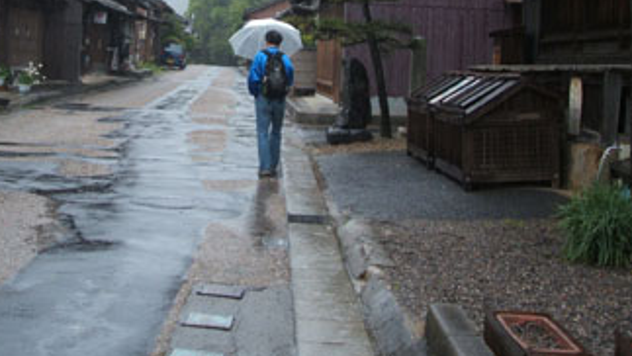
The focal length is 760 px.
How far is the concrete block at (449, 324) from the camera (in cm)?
364.8
